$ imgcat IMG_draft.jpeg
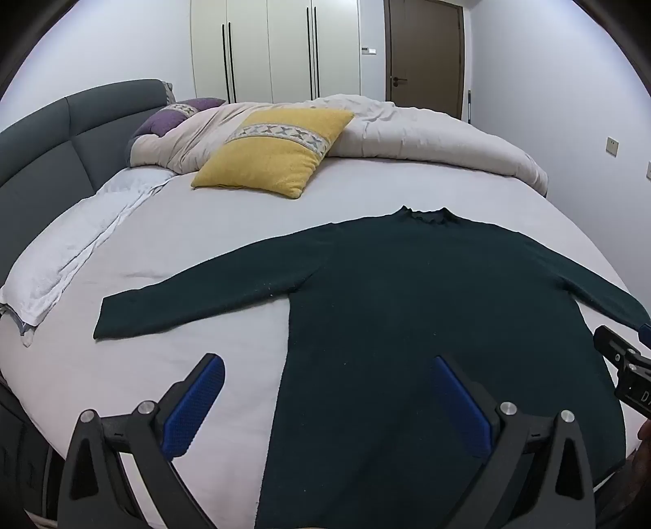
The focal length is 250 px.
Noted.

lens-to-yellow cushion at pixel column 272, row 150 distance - 60.9 cm
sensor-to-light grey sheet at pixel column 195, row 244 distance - 45.1 cm
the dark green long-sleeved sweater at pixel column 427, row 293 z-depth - 31.3 cm
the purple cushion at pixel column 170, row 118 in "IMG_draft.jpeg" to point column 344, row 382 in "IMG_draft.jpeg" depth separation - 56.5 cm
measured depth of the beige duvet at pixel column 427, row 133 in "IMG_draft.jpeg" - 71.8 cm
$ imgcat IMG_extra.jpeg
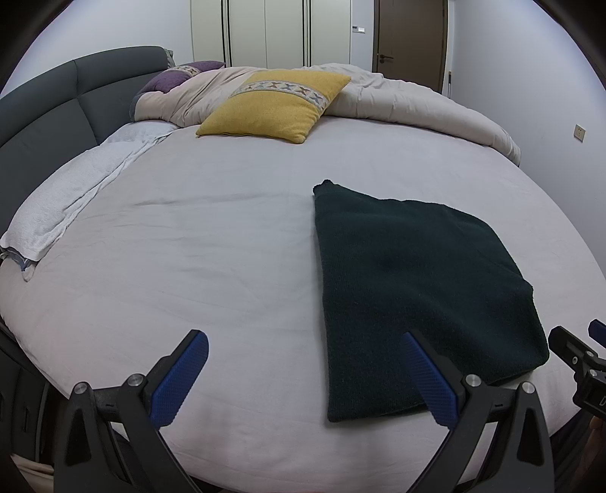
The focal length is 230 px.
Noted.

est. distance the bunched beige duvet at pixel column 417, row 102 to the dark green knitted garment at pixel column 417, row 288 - 85.5 cm
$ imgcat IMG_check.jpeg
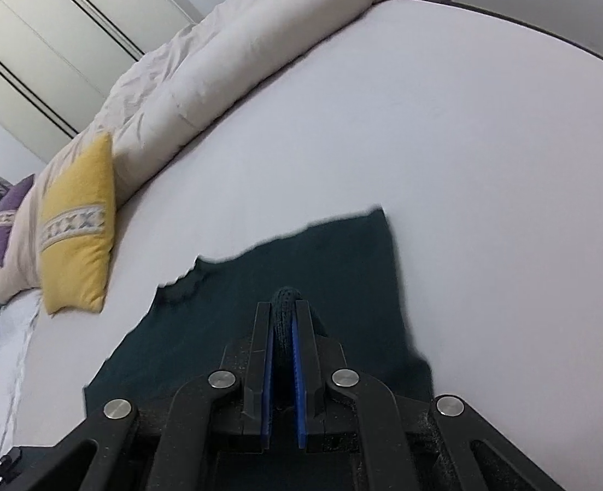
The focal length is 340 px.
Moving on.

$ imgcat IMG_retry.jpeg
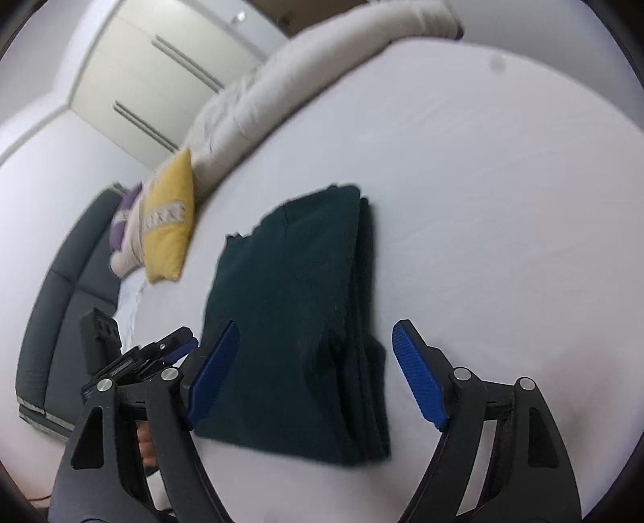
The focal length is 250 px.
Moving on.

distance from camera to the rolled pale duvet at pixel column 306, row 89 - 46.9 cm
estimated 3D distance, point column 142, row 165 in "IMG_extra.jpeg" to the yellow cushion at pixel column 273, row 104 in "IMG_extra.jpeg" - 44.8 cm
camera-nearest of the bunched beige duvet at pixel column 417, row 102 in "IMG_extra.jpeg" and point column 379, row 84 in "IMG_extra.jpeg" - the bunched beige duvet at pixel column 417, row 102 in "IMG_extra.jpeg"
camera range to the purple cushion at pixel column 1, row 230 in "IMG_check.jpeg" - 106.1 cm
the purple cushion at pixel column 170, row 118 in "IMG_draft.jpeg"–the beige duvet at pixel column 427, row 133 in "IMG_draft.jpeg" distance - 109.8 cm
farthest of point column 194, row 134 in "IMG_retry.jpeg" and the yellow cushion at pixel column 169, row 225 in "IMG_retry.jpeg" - point column 194, row 134 in "IMG_retry.jpeg"
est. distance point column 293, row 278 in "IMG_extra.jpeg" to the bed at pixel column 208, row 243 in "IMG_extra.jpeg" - 13.0 cm
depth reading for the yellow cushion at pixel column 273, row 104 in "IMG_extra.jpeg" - 57.3 cm
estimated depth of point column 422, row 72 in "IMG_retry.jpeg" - 25.6 cm
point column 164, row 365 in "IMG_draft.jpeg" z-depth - 25.1 cm
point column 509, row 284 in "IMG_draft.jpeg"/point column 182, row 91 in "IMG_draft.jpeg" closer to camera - point column 509, row 284 in "IMG_draft.jpeg"
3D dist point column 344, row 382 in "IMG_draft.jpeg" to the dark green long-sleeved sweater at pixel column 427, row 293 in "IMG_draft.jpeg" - 16.5 cm
